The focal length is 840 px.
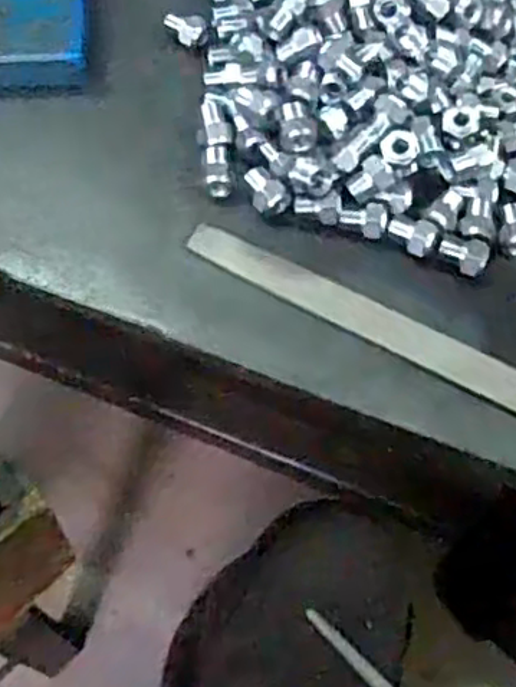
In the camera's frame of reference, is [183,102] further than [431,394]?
Yes

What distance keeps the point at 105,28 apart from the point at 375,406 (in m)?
0.336

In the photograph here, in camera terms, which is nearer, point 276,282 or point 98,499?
point 276,282

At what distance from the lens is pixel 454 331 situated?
505 mm

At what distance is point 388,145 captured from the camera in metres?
0.500

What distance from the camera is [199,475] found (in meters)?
1.046

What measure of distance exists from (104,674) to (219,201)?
646mm

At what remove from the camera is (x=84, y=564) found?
1006 millimetres

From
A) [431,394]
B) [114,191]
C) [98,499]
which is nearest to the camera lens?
[431,394]

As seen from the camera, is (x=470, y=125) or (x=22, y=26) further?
(x=22, y=26)

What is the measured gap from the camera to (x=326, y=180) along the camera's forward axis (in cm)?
50.8

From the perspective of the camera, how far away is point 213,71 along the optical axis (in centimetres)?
55.9

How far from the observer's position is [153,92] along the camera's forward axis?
569mm

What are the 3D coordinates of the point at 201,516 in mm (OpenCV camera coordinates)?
(-65, 201, 1030)

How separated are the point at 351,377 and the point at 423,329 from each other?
52 millimetres

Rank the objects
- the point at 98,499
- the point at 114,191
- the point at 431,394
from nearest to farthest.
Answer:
the point at 431,394 < the point at 114,191 < the point at 98,499

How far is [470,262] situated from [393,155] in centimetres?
8.0

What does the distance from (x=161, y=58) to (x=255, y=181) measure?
13.2 cm

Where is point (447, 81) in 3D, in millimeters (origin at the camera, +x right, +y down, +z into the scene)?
(123, -170, 528)

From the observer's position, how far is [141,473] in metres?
1.050

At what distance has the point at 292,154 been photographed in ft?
1.699

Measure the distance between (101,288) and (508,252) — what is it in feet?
0.813

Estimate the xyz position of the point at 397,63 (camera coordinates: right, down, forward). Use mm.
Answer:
(91, -183, 533)
